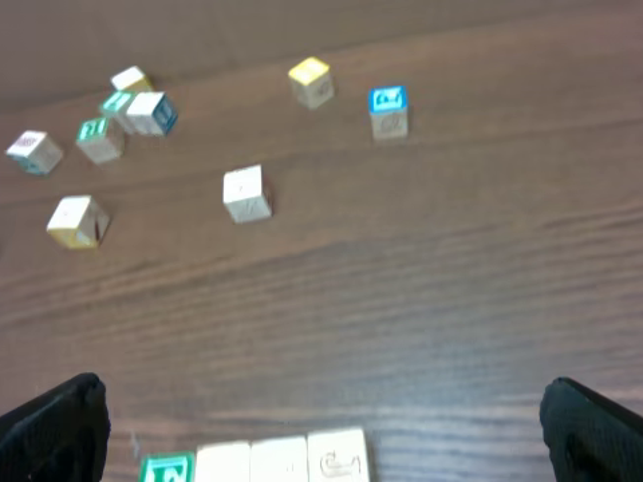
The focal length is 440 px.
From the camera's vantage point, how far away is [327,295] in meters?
0.301

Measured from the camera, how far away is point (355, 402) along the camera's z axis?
256 mm

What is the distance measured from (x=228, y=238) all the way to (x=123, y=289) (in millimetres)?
89

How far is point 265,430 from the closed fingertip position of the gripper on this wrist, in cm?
18.4

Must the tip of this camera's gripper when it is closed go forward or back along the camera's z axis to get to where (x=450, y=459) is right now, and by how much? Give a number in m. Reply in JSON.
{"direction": "forward", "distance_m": 0.133}

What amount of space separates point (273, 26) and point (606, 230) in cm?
36.9

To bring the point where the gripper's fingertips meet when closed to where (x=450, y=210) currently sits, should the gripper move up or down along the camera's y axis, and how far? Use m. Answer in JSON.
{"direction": "up", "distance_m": 0.057}

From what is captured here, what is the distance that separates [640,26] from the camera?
391 mm

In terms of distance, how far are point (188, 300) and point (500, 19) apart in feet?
1.348

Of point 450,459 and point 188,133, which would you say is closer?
point 450,459

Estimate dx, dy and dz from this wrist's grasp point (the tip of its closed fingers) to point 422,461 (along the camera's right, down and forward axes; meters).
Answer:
(0.052, 0.084, 0.136)

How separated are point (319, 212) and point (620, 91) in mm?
270

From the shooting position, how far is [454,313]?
0.273m

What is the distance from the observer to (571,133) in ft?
1.103

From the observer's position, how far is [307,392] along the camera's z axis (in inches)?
10.44

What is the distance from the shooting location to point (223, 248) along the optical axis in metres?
0.346

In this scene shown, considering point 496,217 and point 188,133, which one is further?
point 188,133

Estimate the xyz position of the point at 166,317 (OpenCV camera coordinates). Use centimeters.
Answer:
(-11.2, 5.6, 31.9)

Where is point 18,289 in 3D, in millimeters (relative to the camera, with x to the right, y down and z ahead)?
(-252, 41, 366)

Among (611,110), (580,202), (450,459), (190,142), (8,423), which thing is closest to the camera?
(8,423)

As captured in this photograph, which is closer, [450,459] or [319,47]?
[450,459]

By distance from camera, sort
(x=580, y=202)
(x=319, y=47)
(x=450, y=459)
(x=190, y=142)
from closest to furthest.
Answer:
(x=450, y=459), (x=580, y=202), (x=190, y=142), (x=319, y=47)

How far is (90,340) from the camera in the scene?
1.058 ft

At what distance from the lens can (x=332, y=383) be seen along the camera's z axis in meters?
0.265

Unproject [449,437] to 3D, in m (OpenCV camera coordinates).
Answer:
(0.070, 0.107, 0.234)

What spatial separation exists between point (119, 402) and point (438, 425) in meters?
0.204

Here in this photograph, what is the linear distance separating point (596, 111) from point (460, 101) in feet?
0.360
